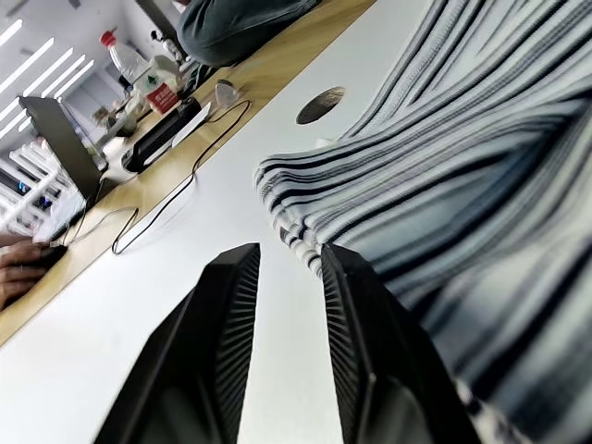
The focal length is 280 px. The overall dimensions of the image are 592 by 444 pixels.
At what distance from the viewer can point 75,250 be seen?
1.721 ft

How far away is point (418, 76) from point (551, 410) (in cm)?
21.6

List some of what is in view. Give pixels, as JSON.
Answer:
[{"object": "striped cloth", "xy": [462, 166]}]

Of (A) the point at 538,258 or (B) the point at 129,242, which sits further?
(B) the point at 129,242

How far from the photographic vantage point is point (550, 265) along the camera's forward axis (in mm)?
95

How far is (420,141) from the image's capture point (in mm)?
166

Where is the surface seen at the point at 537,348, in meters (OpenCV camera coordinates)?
(0.073, 0.034, 0.084)

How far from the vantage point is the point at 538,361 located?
0.269ft

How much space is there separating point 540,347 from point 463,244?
0.043 metres

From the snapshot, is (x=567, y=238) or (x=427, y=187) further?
(x=427, y=187)

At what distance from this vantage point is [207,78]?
850 mm

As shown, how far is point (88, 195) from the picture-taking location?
656 mm

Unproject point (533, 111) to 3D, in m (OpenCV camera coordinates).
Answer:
(0.112, -0.059, 0.132)

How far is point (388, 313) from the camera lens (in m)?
0.063

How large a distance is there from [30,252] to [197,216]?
43.2 centimetres

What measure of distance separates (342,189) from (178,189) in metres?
0.297

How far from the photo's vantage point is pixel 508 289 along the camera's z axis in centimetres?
9.8

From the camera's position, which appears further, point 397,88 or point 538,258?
point 397,88
